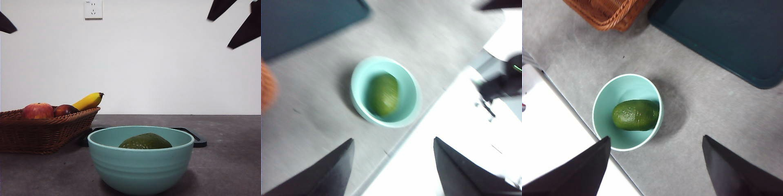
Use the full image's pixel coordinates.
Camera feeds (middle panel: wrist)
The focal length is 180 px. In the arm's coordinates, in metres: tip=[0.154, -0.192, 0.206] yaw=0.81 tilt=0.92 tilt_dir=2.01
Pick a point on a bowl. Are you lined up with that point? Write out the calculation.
Bowl: pixel (412, 84)
Where the gripper would land if lowered straight down: (340, 171)
Gap right in the image ~ 0.100 m
Gap up in the image ~ 0.147 m
Image right, in the arm's axes = (cos(yaw), sin(yaw)) = (cos(0.81), sin(0.81)) = (0.689, 0.724)
Image up, in the arm's axes = (-sin(yaw), cos(yaw)) = (-0.724, 0.689)
Move = gap right * image right + gap up * image up = 0.100 * (0.689, 0.724) + 0.147 * (-0.724, 0.689) = (-0.038, 0.174) m
Goal = tip + move = (0.154, -0.192) + (-0.038, 0.174) = (0.116, -0.018) m
Distance to move = sqrt((-0.038)**2 + 0.174**2) = 0.178 m
Lined up (within 0.02 m)? 0.178 >= 0.02, so no
